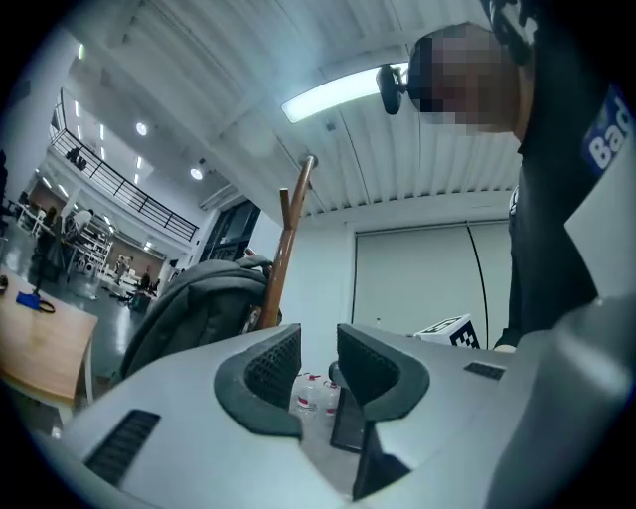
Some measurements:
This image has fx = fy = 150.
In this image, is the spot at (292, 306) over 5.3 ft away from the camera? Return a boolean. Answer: true
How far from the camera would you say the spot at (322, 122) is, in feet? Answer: approximately 4.0 ft
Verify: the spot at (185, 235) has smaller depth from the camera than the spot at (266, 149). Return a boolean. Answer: false
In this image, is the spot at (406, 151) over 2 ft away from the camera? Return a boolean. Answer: true
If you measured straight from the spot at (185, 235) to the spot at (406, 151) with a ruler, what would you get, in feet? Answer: approximately 25.7 ft
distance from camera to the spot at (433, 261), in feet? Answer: approximately 5.8 ft
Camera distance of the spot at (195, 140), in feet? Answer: approximately 3.9 ft
